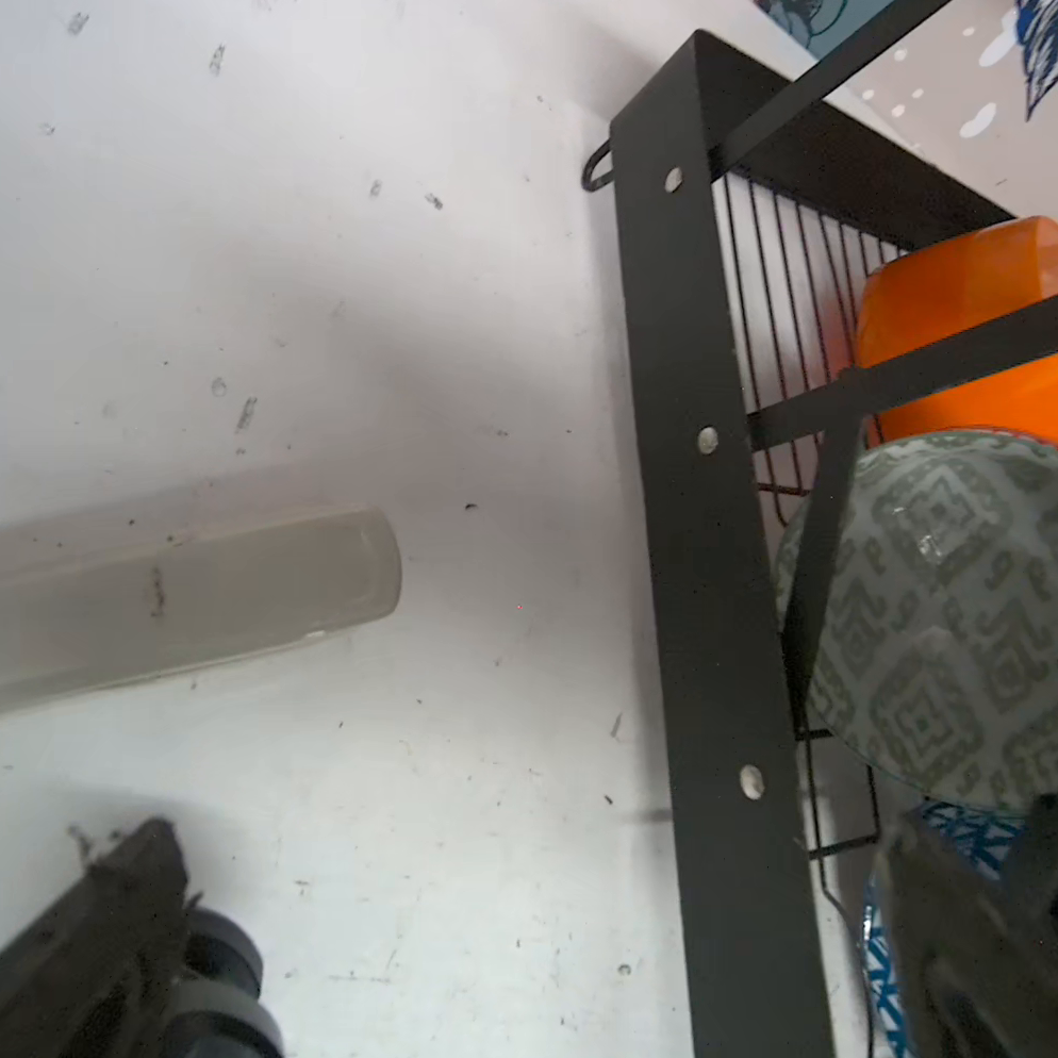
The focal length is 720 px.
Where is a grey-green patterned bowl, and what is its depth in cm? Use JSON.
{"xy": [995, 552], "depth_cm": 25.8}
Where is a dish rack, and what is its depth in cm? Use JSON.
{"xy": [769, 202], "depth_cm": 36.8}
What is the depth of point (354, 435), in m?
0.231
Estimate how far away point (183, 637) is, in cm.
15.3
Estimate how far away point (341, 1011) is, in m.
0.185
